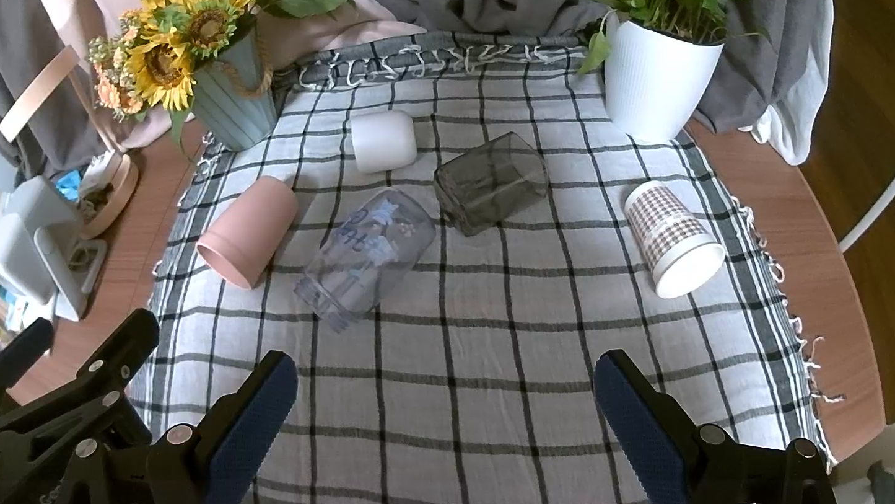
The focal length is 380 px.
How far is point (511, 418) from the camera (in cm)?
27.2
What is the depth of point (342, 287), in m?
0.286
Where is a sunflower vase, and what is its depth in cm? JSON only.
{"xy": [234, 98], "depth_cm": 41.5}
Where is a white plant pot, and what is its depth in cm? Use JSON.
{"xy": [657, 76], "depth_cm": 32.9}
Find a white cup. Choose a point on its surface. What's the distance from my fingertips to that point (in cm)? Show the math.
Where the fingertips would meet: at (447, 351), depth ≈ 12.9 cm
White cup: at (385, 134), depth ≈ 38.1 cm
Forward = object depth − fingertip depth = 38.1 − 12.9 = 25.2 cm
Right of the fingertips ≈ -6.2 cm
Down from the fingertips ≈ -15.2 cm
Distance = √(forward² + right² + down²) = √(25.2² + (-6.2)² + (-15.2)²) = 30.1 cm
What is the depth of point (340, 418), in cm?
28.4
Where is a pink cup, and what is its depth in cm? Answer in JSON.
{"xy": [238, 247], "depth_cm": 31.9}
